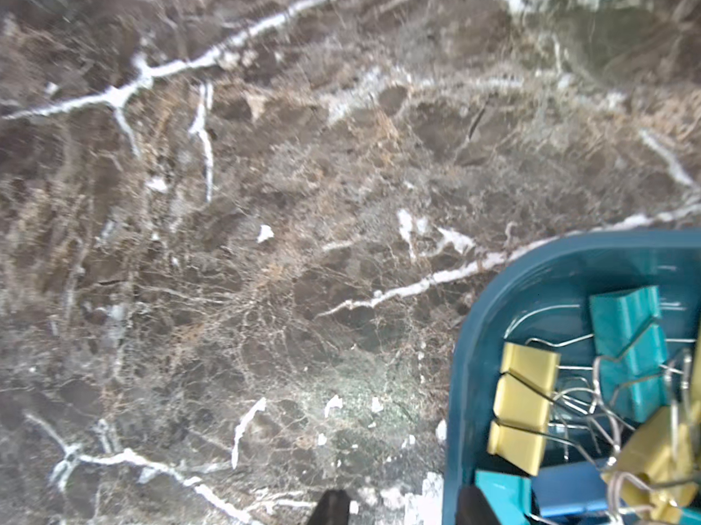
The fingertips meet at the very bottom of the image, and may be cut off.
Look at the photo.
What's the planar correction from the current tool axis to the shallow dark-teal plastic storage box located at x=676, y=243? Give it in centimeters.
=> right: 8.8, up: 5.0
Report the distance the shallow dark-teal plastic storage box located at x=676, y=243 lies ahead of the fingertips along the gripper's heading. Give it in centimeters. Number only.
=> 5.2
